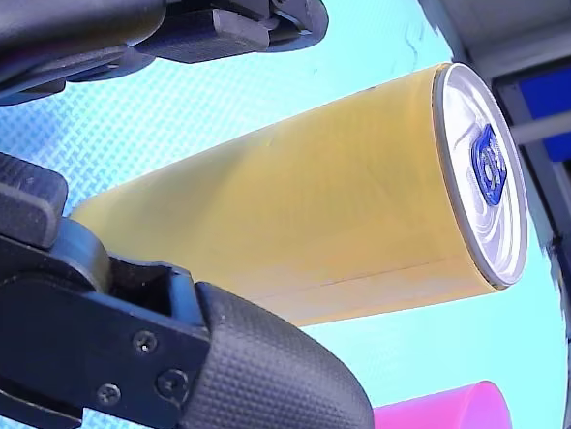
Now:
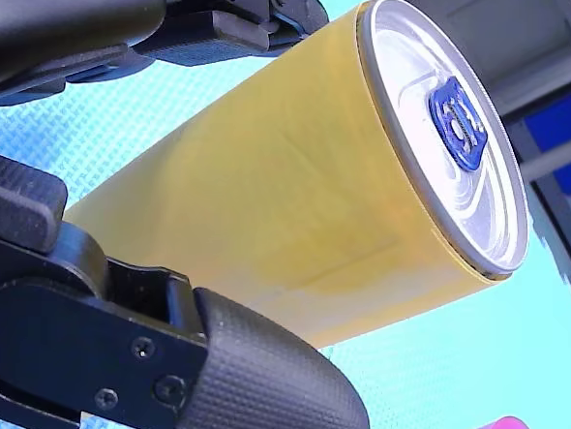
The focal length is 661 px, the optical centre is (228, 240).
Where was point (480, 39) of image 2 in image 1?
[484, 1]
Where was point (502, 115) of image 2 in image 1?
[498, 76]
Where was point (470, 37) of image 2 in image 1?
out of view
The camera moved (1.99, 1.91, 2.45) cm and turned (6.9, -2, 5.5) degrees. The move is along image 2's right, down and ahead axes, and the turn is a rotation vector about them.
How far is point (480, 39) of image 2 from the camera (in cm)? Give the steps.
Match in image 1: (484, 1)
Lens distortion: too large to triangulate
Estimated depth ≈ 226.9 cm
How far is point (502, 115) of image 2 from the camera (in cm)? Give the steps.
Match in image 1: (498, 76)
Lens distortion: too large to triangulate
Estimated depth ≈ 245.7 cm
